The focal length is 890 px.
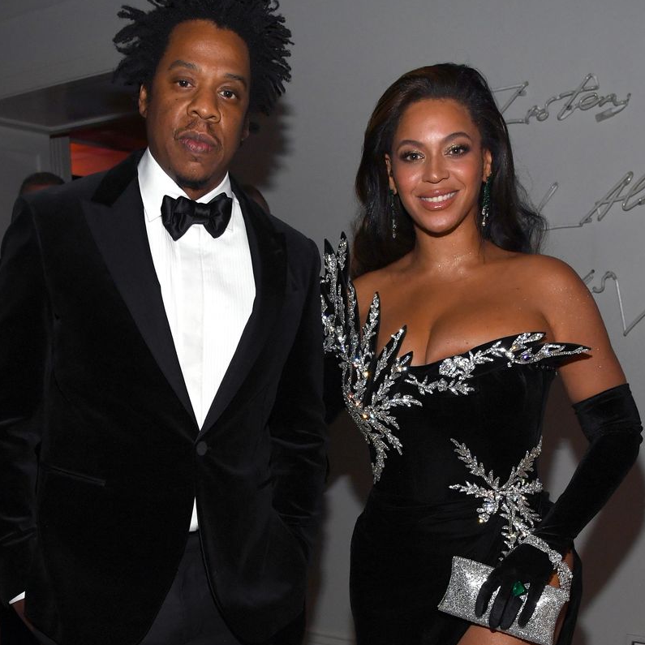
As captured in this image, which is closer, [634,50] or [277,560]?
[277,560]

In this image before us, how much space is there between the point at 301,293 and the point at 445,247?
0.56m

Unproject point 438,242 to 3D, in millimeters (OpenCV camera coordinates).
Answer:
(300, -208, 2310)

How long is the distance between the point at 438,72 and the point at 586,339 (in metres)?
0.75

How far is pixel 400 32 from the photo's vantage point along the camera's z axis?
3574 millimetres

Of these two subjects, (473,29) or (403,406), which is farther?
(473,29)

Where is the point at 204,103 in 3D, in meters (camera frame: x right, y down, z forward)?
(-0.23, -0.42, 1.72)

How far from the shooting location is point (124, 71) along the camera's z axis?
75.5 inches

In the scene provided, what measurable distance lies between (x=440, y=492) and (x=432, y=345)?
1.16 feet

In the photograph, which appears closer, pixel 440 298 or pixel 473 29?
pixel 440 298

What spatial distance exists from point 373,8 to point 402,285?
173cm

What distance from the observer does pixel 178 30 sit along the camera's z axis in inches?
71.2

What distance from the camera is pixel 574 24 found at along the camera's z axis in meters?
3.20

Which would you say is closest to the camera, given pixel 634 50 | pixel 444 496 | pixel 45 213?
pixel 45 213

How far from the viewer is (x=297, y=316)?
1.88 meters

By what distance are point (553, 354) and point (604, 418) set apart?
0.61 ft

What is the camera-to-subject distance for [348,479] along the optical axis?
381 centimetres

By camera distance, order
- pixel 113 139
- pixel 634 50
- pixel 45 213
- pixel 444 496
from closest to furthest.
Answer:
pixel 45 213 → pixel 444 496 → pixel 634 50 → pixel 113 139

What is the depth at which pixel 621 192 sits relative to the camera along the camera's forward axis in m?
3.15

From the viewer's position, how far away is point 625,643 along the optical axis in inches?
128

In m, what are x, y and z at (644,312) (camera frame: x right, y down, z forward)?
(1.13, -0.03, 3.15)

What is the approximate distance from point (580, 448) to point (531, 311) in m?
1.33

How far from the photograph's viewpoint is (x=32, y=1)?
4568mm
